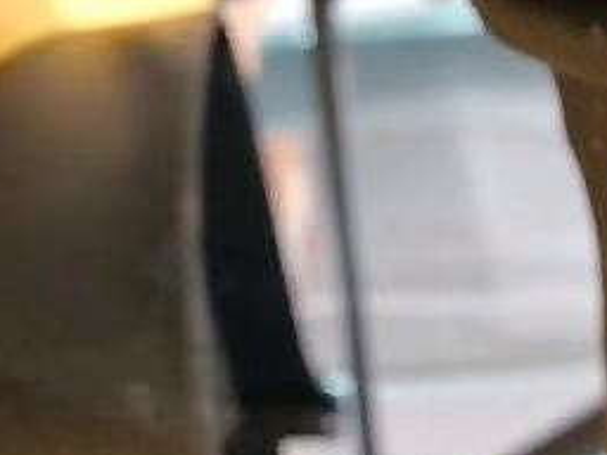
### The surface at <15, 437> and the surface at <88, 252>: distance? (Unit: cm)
~2.7 cm.

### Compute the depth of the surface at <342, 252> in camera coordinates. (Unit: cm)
~42.7 cm.

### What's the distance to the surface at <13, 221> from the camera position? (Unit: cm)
~10.6 cm.

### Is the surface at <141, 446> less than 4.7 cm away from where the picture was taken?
No.

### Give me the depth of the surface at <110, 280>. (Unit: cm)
~10.3 cm.

